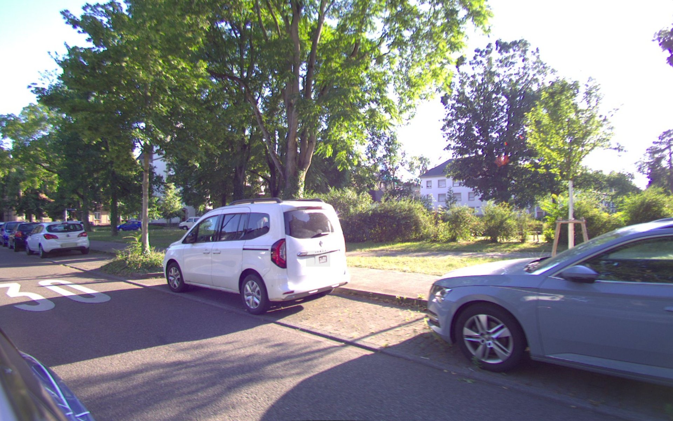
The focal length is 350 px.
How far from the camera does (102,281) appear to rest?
870 centimetres

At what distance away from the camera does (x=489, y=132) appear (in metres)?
48.2

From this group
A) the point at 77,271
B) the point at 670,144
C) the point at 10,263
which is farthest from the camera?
the point at 670,144

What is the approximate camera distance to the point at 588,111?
8792 millimetres

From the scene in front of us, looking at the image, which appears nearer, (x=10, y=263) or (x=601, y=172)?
(x=10, y=263)

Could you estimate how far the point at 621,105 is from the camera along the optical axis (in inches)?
336

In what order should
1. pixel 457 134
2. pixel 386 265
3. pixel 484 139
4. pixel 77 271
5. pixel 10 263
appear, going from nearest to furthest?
pixel 386 265 < pixel 77 271 < pixel 10 263 < pixel 484 139 < pixel 457 134

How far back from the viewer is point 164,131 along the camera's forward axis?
1060 cm

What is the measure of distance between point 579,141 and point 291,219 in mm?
7527

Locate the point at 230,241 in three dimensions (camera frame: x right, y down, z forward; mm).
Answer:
(-1740, 534, 6055)

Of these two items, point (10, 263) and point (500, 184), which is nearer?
point (10, 263)

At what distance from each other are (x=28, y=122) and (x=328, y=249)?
39.3 m

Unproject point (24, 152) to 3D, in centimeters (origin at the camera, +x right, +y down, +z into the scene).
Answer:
(-2657, -482, 3026)

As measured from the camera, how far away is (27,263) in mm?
13117

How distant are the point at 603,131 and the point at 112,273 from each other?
1373 cm

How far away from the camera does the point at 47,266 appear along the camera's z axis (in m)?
12.2

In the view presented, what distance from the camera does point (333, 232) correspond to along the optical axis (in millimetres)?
6098

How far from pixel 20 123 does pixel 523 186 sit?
6248cm

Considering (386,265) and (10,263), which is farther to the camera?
(10,263)

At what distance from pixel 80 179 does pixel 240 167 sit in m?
12.0

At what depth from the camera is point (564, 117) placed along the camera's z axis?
892cm

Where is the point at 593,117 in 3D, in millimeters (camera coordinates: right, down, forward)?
(6288, -2133, 8387)

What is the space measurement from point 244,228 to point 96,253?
534 inches
